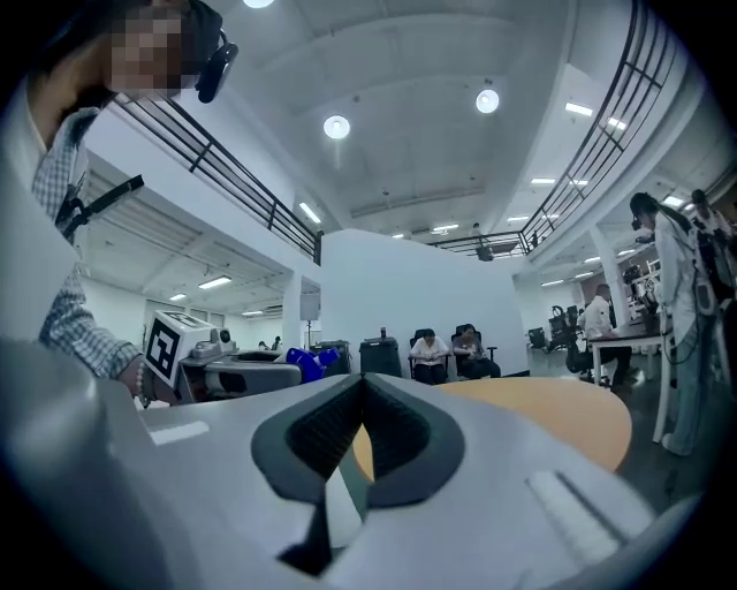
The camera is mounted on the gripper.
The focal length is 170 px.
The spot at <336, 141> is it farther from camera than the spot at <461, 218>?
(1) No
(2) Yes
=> 1
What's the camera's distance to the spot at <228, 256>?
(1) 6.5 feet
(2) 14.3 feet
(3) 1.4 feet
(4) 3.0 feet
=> 1
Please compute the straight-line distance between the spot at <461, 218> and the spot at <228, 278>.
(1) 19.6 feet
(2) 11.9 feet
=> 1
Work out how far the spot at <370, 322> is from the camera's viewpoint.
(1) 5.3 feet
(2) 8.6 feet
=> 2
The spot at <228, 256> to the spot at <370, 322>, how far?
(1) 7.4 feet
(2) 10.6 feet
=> 1
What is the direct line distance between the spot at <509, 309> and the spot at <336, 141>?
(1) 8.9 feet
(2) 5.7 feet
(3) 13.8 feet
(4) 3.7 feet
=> 3
